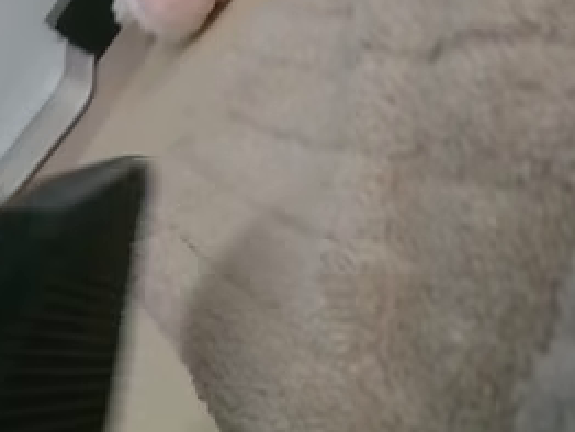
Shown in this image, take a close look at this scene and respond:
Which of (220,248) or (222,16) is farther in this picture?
(222,16)

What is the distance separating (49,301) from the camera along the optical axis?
7.2cm

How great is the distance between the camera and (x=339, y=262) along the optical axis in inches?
3.64

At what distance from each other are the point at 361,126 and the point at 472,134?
0.088 ft

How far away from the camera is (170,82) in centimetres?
45.9

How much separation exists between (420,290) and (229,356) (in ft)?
0.115

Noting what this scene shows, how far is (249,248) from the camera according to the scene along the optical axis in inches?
4.60

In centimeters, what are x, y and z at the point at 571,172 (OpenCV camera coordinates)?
(2.2, -0.3, 6.5)

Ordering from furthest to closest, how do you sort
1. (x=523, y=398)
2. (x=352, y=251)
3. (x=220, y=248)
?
1. (x=220, y=248)
2. (x=352, y=251)
3. (x=523, y=398)

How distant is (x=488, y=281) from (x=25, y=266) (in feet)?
0.124

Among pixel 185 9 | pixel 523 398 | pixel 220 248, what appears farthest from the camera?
pixel 185 9

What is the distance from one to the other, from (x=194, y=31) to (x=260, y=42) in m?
0.296

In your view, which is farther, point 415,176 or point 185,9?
point 185,9

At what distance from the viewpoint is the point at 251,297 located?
4.27 inches

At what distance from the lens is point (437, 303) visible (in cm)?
7.7

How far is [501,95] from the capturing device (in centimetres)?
7.4

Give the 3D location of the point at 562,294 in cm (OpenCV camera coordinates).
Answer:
(2.0, 0.6, 6.3)

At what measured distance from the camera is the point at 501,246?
0.234 feet

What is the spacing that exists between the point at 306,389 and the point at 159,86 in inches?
15.62

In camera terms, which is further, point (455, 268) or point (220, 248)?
point (220, 248)

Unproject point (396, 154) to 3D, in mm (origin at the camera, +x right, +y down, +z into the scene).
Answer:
(11, -6, 91)

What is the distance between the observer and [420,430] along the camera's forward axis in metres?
0.076
